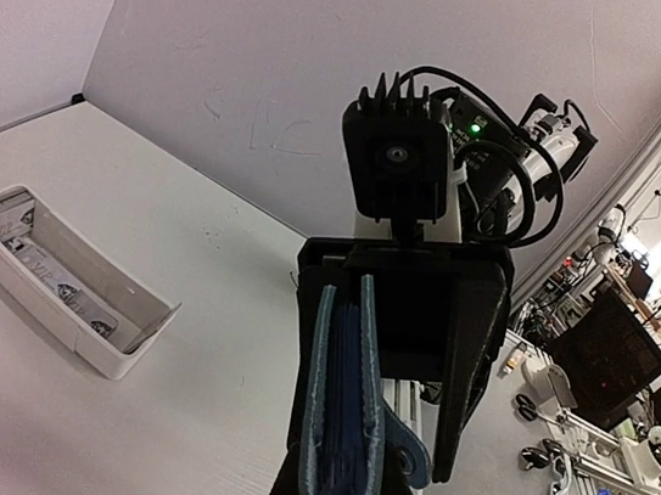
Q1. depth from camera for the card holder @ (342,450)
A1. ~7.2 centimetres

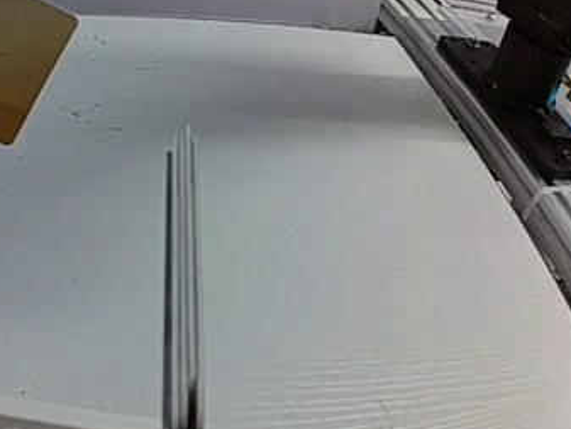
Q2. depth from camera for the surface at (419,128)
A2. ~44.6 centimetres

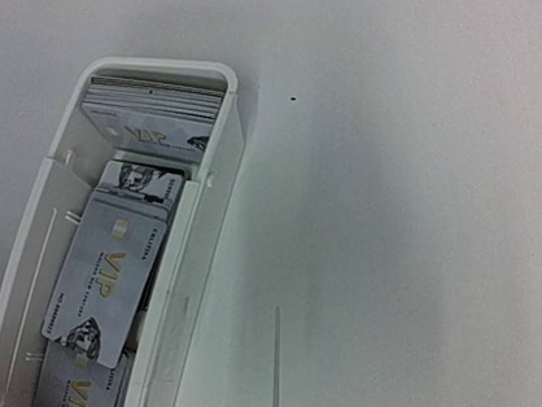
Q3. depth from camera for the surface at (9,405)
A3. ~20.4 centimetres

